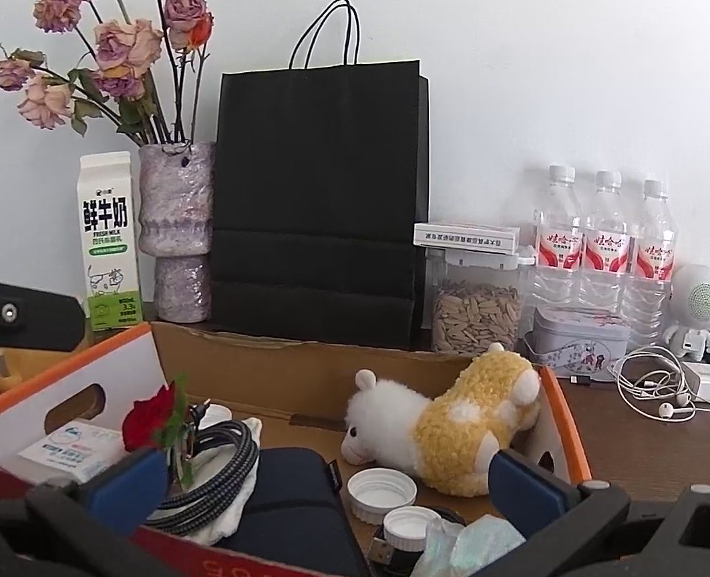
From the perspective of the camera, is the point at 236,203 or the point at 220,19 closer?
the point at 236,203

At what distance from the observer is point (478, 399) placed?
29.0cm

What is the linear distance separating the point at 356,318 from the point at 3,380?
1.256 ft

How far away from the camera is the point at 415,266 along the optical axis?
0.539 m

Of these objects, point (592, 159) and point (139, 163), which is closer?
point (592, 159)

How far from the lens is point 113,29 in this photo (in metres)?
0.458

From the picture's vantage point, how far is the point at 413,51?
0.593 metres

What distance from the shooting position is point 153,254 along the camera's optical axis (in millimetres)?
605

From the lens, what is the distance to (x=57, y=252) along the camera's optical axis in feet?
2.654

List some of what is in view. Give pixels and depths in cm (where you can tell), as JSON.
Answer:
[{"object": "coiled braided cable", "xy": [208, 475]}, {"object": "plush sheep", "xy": [449, 421], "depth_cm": 28.1}, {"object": "open cardboard box", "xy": [262, 351], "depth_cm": 38.2}, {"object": "dark pouch", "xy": [295, 515], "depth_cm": 22.6}, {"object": "tissue pack", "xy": [71, 448], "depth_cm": 24.4}]

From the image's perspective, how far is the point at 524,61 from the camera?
1.841 feet

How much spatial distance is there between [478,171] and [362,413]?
0.398 m

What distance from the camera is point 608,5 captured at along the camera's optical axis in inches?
20.15

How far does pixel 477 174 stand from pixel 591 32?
0.256 meters

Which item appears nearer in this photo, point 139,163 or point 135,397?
point 135,397

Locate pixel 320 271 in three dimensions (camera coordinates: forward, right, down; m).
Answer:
(0.568, -0.039, -0.020)

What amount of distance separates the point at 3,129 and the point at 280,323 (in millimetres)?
762

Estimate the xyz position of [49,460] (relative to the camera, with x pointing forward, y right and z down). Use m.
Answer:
(0.228, -0.171, 0.093)
